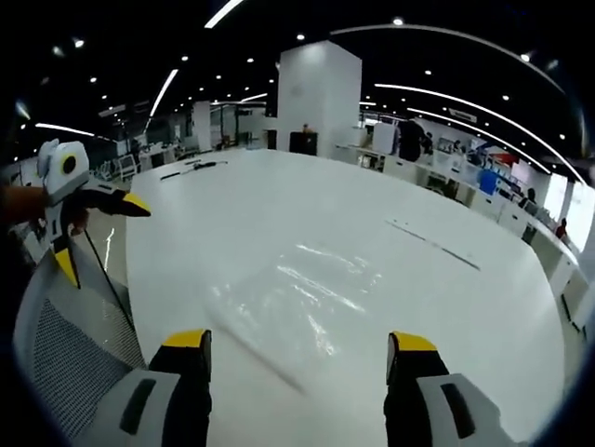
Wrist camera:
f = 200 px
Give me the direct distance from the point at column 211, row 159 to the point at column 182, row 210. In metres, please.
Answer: about 0.93 m
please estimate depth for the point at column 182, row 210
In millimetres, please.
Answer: about 500 mm
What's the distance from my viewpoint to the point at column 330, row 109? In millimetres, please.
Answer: about 2335 mm
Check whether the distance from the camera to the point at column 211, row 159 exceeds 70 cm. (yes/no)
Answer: yes
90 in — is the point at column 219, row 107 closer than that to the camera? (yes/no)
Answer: no
